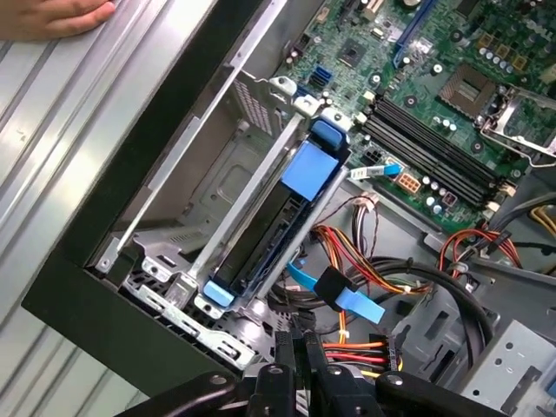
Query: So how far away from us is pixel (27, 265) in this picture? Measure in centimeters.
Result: 35.8 centimeters, roughly.
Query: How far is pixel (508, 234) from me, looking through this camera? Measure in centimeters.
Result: I'd estimate 28.7 centimeters.
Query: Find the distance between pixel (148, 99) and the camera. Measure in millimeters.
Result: About 352 millimeters.
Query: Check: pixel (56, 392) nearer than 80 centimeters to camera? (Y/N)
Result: Y.
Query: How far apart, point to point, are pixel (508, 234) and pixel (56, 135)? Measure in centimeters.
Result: Best guess: 44.2 centimeters.
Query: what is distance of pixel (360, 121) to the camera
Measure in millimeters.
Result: I'd say 305 millimeters.
